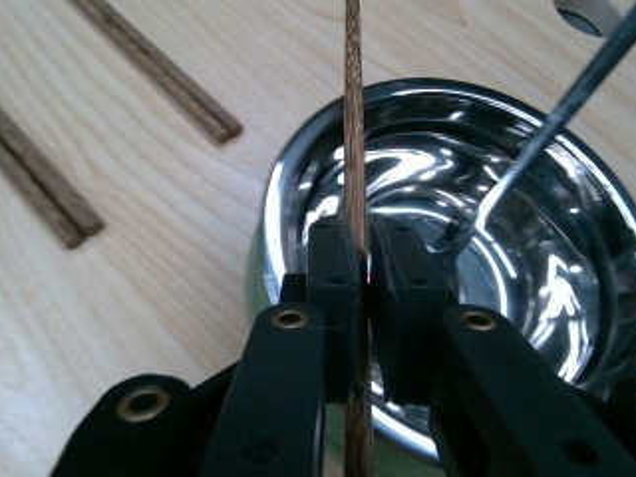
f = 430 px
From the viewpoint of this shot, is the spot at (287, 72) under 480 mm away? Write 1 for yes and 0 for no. 1
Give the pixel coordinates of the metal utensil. (547, 124)
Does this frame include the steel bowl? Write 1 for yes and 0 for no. 1
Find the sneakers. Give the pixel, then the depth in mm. not in the image
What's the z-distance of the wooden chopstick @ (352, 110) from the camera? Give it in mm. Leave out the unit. 122
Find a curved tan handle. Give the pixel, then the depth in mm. not in the image
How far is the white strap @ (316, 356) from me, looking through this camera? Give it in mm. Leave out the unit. not in this picture
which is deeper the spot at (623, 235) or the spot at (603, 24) spot at (603, 24)
